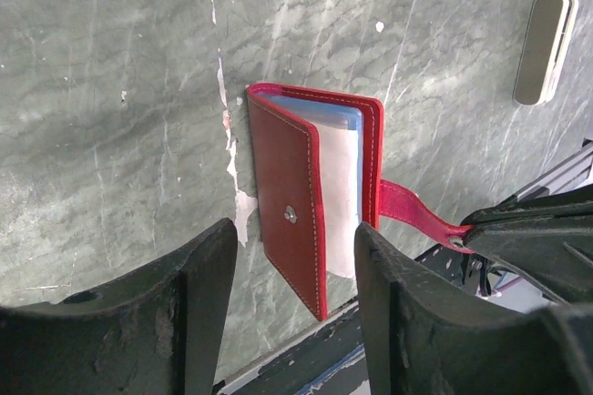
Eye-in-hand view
the wallet distance (gripper tips) - 0.04 metres
